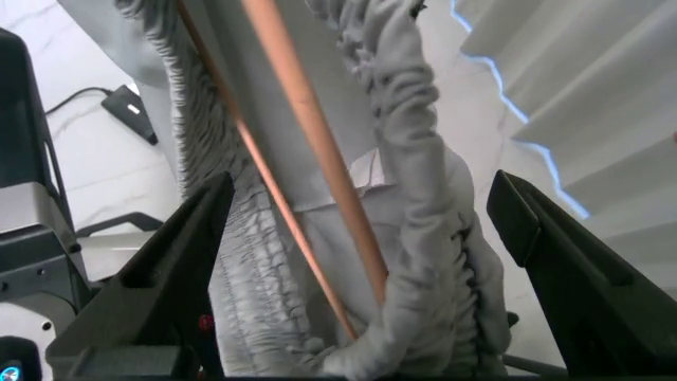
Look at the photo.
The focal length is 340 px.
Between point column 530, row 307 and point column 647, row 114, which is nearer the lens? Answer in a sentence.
Depth-wise, of point column 647, row 114 and point column 530, row 307, the nearer is point column 647, row 114.
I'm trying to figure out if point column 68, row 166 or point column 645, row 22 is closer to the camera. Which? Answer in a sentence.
From the camera's viewpoint, the closer of point column 68, row 166 and point column 645, row 22 is point column 645, row 22.
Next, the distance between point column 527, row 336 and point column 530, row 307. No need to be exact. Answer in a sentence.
The estimated distance from point column 530, row 307 to point column 527, row 336 is 3 inches.
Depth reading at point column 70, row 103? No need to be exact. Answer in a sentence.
Point column 70, row 103 appears at a camera distance of 44 inches.
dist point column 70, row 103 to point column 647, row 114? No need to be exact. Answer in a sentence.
The estimated distance from point column 647, row 114 to point column 70, row 103 is 67 inches.
